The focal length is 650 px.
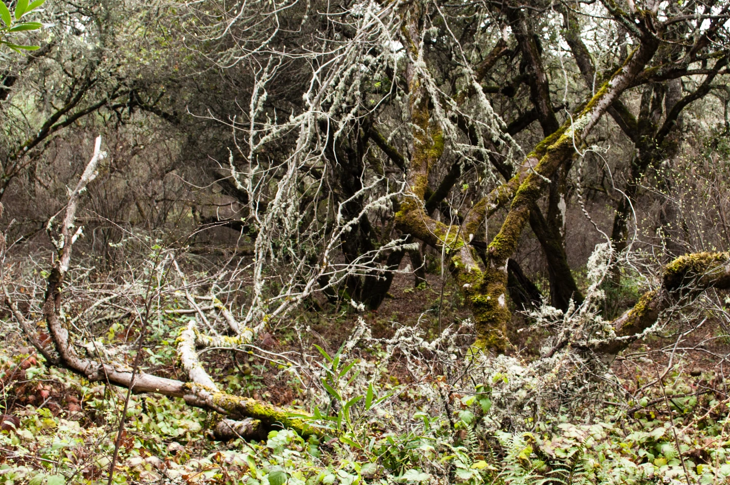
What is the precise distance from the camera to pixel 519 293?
9729 mm

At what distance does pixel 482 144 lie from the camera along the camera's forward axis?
5.99 meters

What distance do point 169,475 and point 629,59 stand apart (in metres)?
5.17

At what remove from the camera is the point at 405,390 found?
11.4 feet

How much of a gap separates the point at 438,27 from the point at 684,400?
5.67 metres

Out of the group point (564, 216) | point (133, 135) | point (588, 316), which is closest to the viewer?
point (588, 316)

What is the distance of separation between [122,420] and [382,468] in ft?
3.39

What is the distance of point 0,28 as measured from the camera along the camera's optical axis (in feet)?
7.51

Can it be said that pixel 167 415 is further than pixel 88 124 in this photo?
No

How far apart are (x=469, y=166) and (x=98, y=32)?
6.90m

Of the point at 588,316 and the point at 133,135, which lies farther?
the point at 133,135

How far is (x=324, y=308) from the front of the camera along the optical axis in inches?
370

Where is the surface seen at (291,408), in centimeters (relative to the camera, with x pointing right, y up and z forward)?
(-41, -95, 381)

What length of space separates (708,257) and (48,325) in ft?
12.5

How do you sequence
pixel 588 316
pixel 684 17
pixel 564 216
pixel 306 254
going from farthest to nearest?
pixel 564 216 → pixel 306 254 → pixel 684 17 → pixel 588 316

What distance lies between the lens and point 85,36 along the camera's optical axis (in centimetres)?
1085

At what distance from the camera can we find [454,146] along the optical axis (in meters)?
5.80

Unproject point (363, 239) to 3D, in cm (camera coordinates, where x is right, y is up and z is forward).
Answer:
(0, 5, 976)

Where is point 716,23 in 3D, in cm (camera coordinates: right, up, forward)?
(397, 247, 688)

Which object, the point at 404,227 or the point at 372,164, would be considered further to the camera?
the point at 372,164

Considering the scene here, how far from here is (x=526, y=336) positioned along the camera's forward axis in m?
8.25

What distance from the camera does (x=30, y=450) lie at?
3201 mm

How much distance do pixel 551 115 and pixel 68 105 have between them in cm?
814
